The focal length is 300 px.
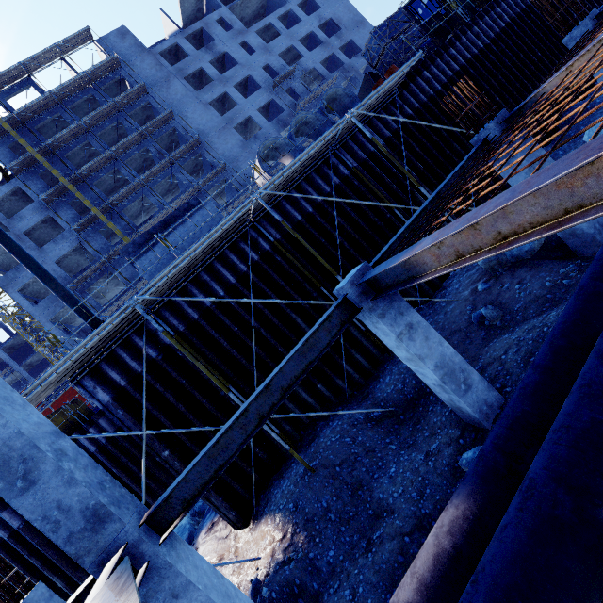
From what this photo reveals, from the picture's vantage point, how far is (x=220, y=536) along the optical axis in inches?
334

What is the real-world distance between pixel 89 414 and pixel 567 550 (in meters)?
19.9

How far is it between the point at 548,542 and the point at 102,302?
4169cm

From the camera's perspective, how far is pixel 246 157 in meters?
35.6

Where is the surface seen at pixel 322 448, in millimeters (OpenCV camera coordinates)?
(531, 3691, 7547)

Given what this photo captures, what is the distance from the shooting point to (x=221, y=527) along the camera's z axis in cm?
875

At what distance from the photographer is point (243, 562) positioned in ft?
22.8

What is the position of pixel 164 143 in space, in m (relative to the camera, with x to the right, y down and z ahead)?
(-16.27, -18.73, 35.78)

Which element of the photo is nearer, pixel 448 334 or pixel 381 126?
pixel 448 334

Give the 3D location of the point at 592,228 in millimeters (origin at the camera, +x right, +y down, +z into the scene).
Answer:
(6308, -1585, 6543)

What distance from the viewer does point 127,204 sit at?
1246 inches

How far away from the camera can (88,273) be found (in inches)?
1134

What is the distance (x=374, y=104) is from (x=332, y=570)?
13.1 meters

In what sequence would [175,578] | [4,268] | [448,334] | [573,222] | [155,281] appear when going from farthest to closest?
[4,268] > [448,334] > [155,281] > [175,578] > [573,222]

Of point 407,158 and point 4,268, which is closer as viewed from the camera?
point 407,158

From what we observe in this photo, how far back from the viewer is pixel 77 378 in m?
7.61

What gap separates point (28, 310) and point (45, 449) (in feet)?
108

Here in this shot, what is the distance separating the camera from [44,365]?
51.4 m

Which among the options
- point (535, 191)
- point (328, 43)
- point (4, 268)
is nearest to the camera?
point (535, 191)

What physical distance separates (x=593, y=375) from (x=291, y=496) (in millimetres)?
6389

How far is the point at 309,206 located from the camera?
1000 centimetres

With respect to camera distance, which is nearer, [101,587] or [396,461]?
[101,587]

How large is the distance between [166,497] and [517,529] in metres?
3.99
